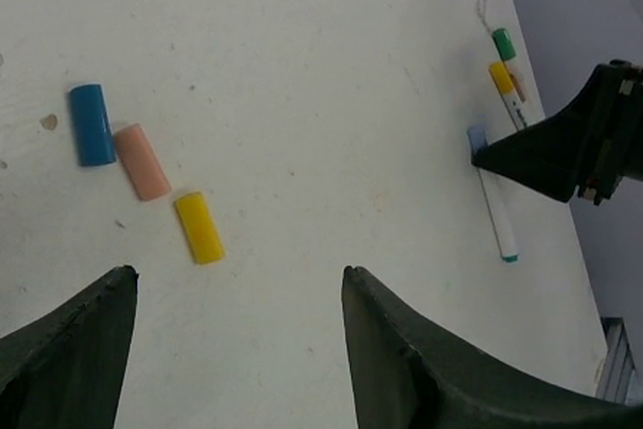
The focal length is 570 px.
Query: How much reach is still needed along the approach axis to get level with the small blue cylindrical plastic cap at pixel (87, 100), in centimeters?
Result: 8.2 centimeters in the pointing direction.
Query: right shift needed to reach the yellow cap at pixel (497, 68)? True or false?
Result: true
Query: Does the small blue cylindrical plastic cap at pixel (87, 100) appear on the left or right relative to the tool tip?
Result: My answer: left.
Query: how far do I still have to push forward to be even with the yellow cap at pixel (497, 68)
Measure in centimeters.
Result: Approx. 33.8 centimeters.
